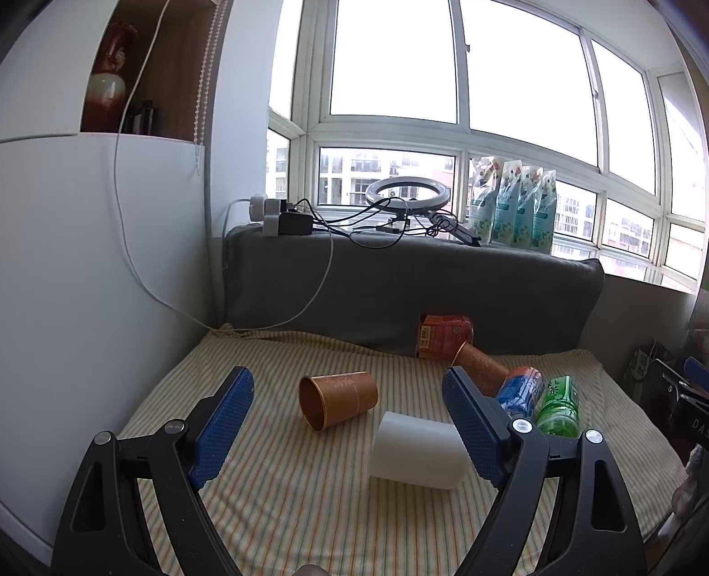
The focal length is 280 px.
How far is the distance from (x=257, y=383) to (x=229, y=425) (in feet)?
1.097

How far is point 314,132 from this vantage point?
1.117 m

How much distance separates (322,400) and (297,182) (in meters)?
1.081

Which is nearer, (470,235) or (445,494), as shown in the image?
(445,494)

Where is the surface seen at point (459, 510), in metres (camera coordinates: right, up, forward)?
(0.107, -0.222, 0.199)

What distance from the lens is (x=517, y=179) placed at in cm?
57.8

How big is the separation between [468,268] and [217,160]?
55.8cm

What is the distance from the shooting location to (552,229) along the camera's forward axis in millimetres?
591

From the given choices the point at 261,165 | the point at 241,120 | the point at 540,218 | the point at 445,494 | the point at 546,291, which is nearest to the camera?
the point at 445,494

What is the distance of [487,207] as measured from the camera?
615mm

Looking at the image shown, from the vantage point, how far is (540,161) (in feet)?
3.412

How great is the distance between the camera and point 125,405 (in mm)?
290

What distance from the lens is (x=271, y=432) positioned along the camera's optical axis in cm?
29.9

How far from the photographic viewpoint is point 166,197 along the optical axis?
0.385 m

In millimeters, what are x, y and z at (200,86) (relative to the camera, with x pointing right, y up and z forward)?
(-307, 410, 388)

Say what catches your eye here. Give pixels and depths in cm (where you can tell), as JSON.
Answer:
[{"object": "orange paper cup", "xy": [339, 399], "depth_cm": 30.0}, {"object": "white cabinet", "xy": [82, 288]}, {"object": "white cup", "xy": [417, 451], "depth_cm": 22.0}, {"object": "ring light", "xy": [406, 193]}]

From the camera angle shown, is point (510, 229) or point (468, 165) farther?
point (468, 165)

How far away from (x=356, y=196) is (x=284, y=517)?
125.3 centimetres
